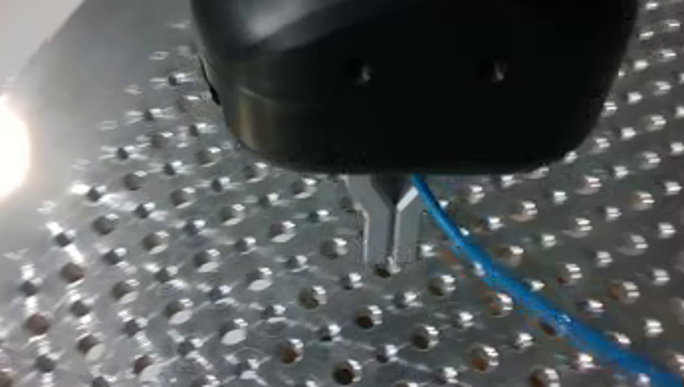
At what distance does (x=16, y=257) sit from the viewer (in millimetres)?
212

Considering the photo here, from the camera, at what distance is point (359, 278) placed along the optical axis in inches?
8.28

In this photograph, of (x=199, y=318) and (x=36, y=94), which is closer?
(x=199, y=318)

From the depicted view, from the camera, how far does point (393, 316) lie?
8.00 inches

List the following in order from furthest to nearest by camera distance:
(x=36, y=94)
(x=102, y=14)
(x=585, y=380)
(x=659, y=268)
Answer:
1. (x=102, y=14)
2. (x=36, y=94)
3. (x=659, y=268)
4. (x=585, y=380)

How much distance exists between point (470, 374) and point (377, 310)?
1.44 inches

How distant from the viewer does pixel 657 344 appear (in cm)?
20.0

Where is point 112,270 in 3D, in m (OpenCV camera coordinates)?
(-0.080, 0.027, 0.210)

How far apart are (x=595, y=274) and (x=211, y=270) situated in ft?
0.446

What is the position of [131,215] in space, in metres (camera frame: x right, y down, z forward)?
(-0.077, 0.008, 0.222)

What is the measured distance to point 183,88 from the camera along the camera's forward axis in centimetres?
25.4

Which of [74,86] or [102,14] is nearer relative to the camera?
[74,86]

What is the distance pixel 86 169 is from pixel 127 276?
5.0cm

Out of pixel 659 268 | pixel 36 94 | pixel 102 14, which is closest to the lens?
pixel 659 268

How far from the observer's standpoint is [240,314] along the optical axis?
203 mm

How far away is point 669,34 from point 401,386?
7.98 inches

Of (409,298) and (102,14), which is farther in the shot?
(102,14)

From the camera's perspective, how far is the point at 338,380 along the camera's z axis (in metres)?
0.192

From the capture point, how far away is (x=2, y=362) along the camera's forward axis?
0.193 meters

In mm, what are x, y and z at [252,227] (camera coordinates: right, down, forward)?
(-33, 12, 220)

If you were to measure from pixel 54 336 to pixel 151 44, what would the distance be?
5.18 inches

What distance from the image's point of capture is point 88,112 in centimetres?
24.6

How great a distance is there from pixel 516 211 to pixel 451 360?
64 mm
